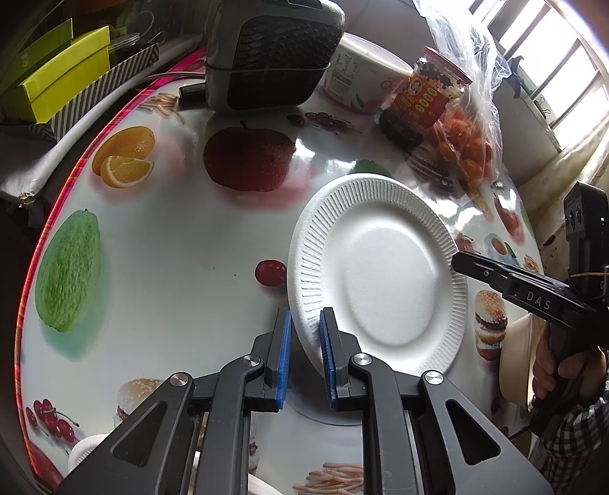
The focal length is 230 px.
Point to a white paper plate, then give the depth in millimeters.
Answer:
(380, 282), 162 millimeters

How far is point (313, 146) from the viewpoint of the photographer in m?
0.21

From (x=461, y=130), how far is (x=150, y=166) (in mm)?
373

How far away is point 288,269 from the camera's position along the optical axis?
13.0 cm

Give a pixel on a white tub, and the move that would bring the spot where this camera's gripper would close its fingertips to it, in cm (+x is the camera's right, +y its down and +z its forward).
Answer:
(357, 84), offset (6.7, -24.3, 9.3)

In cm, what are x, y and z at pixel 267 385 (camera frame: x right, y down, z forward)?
(-1.2, 4.5, 7.1)

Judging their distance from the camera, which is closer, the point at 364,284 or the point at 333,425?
the point at 333,425

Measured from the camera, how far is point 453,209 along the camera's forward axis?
0.24 meters

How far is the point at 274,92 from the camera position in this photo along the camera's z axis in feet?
0.59

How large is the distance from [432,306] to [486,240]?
17.0 centimetres

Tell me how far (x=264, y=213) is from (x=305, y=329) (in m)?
0.09

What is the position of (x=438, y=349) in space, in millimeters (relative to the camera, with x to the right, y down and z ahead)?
(109, 76, 155)

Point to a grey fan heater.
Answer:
[266, 53]

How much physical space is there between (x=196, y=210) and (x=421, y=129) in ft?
0.87

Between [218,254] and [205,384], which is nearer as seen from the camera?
[205,384]

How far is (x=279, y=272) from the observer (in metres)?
0.15

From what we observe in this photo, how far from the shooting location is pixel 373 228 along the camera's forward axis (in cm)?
17.3

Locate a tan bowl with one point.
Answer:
(514, 362)

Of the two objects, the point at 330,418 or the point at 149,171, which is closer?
the point at 330,418

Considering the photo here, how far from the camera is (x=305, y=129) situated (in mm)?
215

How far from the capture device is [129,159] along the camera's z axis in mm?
146
